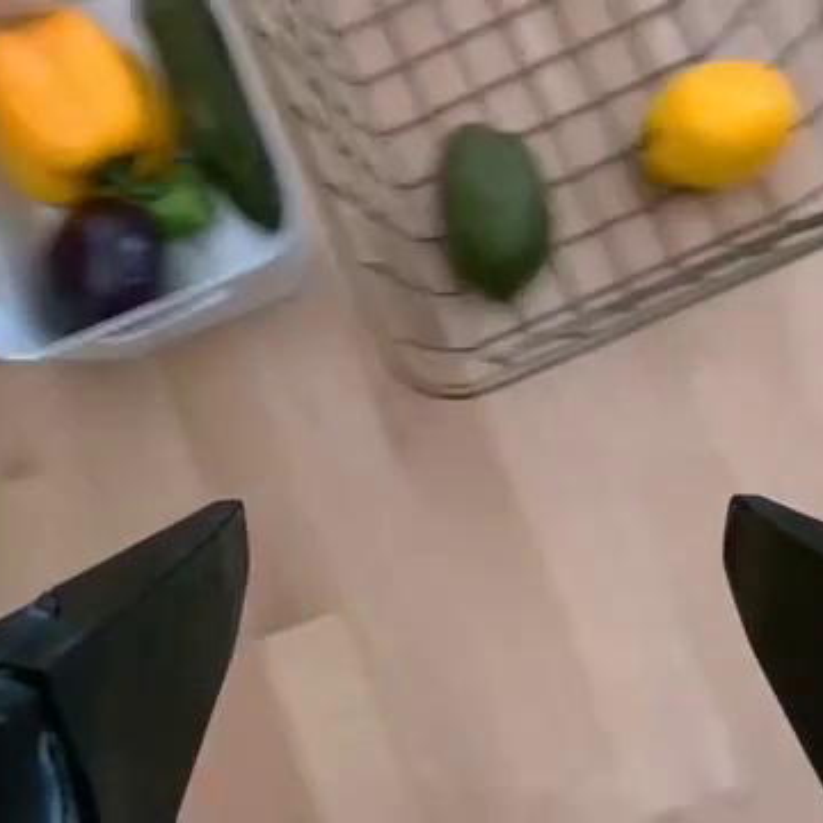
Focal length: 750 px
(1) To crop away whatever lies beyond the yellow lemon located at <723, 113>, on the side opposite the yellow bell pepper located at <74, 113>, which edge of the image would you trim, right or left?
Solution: Right.
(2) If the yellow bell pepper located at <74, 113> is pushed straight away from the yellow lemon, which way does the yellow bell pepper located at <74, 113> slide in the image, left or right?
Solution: Left.
